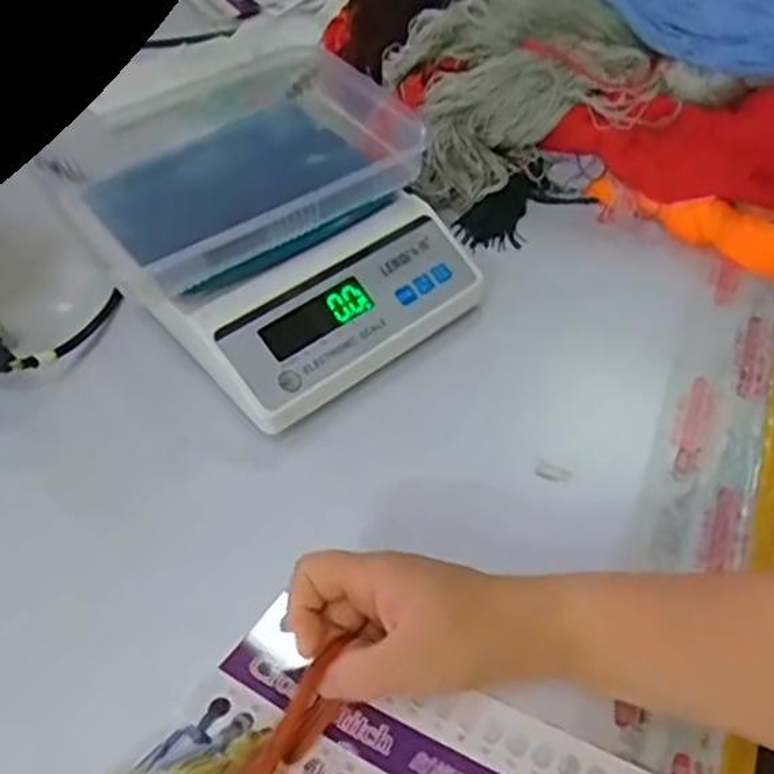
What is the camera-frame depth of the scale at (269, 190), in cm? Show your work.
Opposite edges: (87, 109), (291, 425)
Actual span parallel to the image plane ≈ 27.5 cm
Apparent span = sqrt((291 - 87)^2 + (425 - 109)^2) = 376 px
Focal length ≈ 770 px
Depth = focal length * actual span / apparent span = 770 * 27.5 / 376 = 56.3 cm
